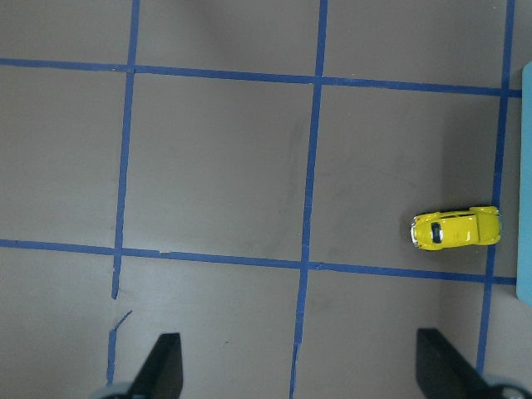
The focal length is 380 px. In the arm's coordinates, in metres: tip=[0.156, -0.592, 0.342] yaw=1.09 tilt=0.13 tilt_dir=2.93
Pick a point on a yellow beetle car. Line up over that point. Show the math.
Yellow beetle car: pixel (438, 230)
Going straight down, the gripper lands at: (287, 251)
Gap right in the picture ≈ 0.182 m
Gap up in the picture ≈ 0.026 m
Picture right, in the arm's axes = (cos(yaw), sin(yaw)) = (cos(1.09), sin(1.09)) = (0.462, 0.887)
Picture up, in the arm's axes = (-sin(yaw), cos(yaw)) = (-0.887, 0.462)
Move = gap right · picture right + gap up · picture up = 0.182 · (0.462, 0.887) + 0.026 · (-0.887, 0.462) = (0.061, 0.173) m
New position = tip + move = (0.156, -0.592) + (0.061, 0.173) = (0.217, -0.419) m
Length of the move = √(0.061² + 0.173²) = 0.183 m
Already lined up (within 0.02 m)? 0.183 ≥ 0.02, so no
